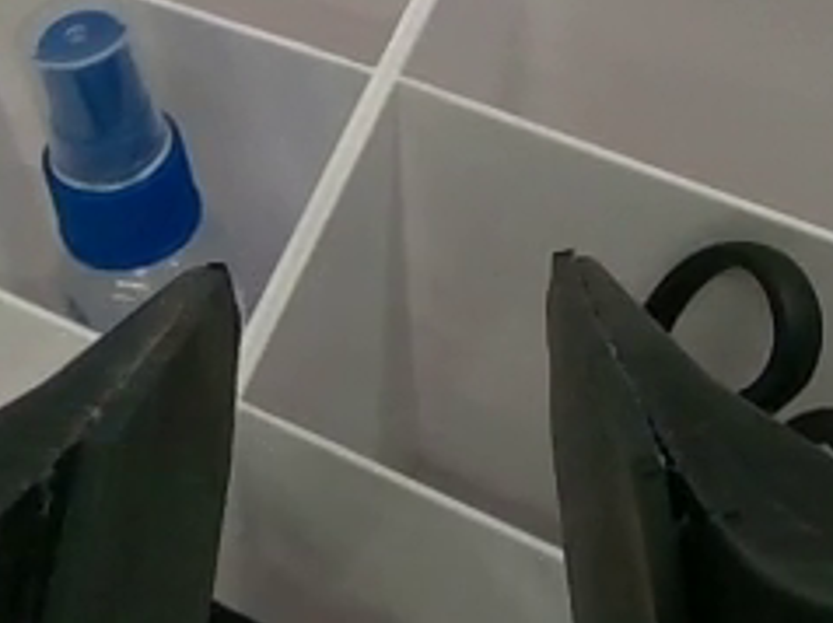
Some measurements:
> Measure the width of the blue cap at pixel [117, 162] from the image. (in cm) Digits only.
1.9
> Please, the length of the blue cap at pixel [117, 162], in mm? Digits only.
42
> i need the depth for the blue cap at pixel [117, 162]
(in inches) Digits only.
8.2
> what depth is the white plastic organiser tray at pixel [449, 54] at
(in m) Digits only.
0.233
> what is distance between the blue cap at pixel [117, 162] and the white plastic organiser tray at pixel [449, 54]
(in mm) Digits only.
58
